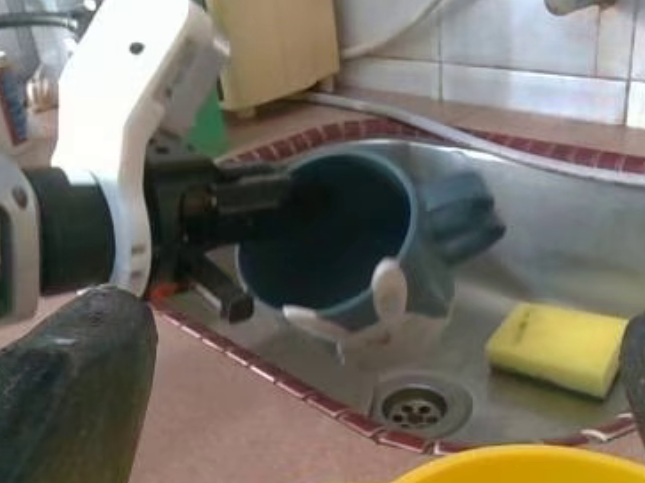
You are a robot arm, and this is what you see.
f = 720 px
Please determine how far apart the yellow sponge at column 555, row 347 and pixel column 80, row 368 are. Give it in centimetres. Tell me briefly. About 51.8 cm apart.
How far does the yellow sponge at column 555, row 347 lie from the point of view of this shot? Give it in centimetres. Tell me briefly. The yellow sponge at column 555, row 347 sits about 54.4 cm away.
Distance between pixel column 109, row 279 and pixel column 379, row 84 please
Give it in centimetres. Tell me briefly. 55.7 cm or so.
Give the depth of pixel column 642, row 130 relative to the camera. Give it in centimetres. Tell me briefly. It's about 57.1 cm away.
